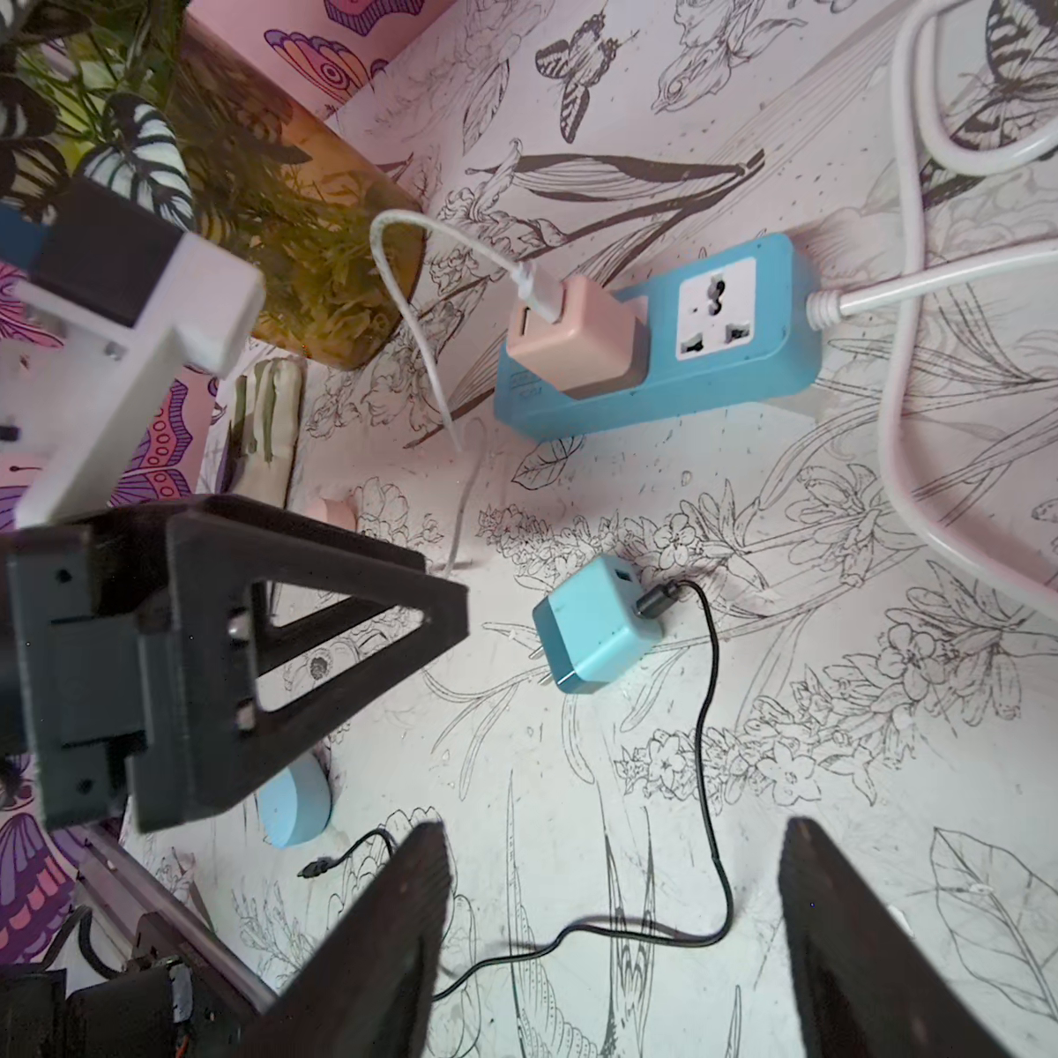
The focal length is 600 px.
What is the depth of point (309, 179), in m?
0.391
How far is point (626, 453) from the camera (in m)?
0.289
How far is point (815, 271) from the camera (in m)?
0.235
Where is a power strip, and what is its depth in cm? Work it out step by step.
Position in the image: (734, 343)
Opposite edges: (635, 286), (681, 414)
Apparent size = sqrt((681 - 635)^2 + (414 - 286)^2) = 136 px
Real size ≈ 5.6 cm
Distance = focal length * real size / apparent size = 600 * 5.6 / 136 = 24.7 cm
